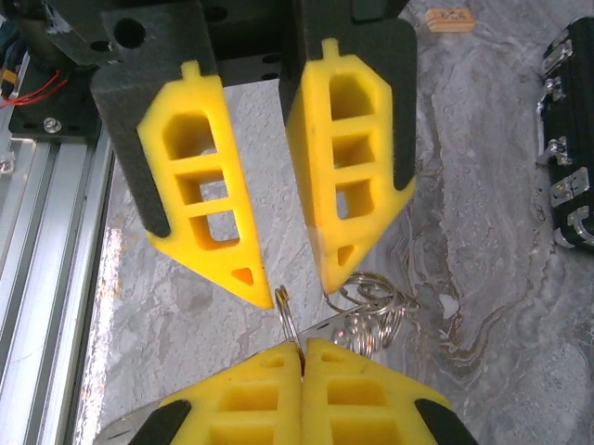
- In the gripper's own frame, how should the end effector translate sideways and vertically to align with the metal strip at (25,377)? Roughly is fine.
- left: 19 cm and down: 13 cm
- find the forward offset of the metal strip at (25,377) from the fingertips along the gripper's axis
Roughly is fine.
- 11 cm
